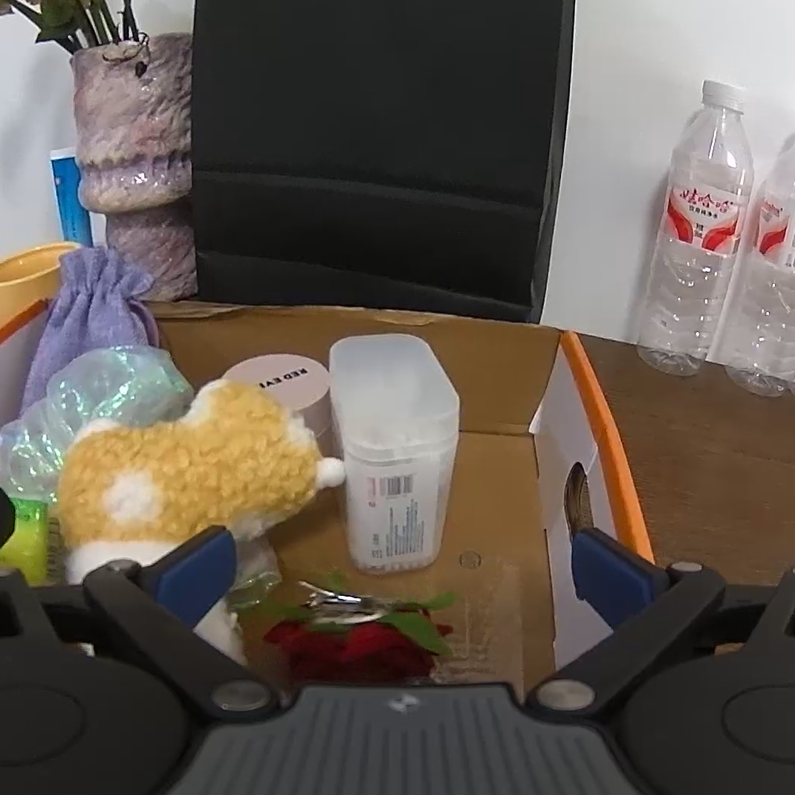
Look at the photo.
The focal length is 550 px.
Q: What gripper opening do I need for the translucent white plastic container at pixel (395, 404) in m? Number only.
A: 0.041
Q: Longest side of the translucent white plastic container at pixel (395, 404) — how long in m? Number only.
A: 0.099
